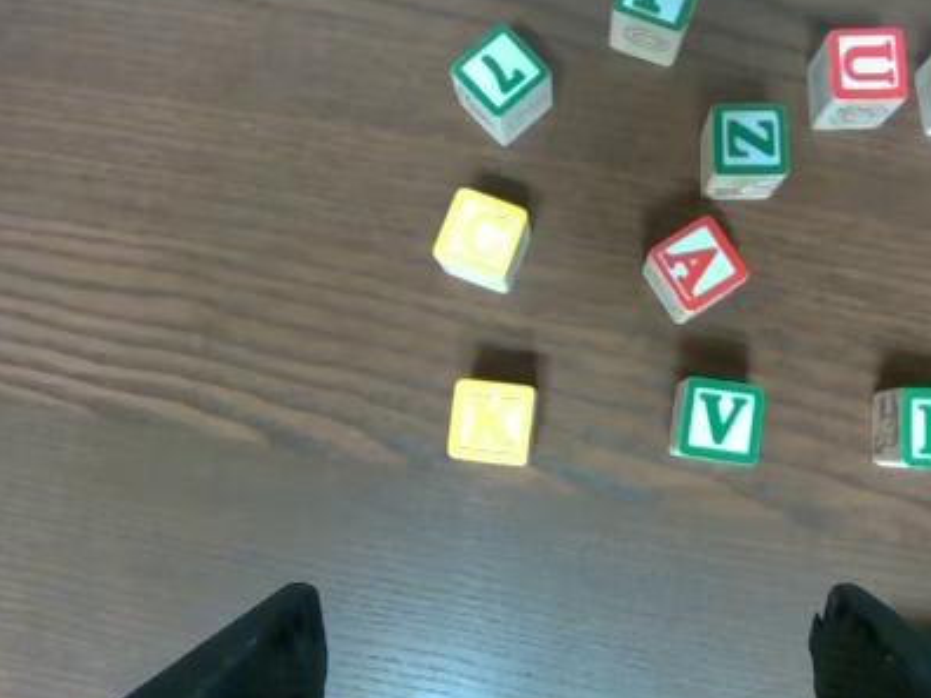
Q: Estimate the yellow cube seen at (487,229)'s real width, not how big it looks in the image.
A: approx. 33 mm
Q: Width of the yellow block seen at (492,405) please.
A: approx. 29 mm
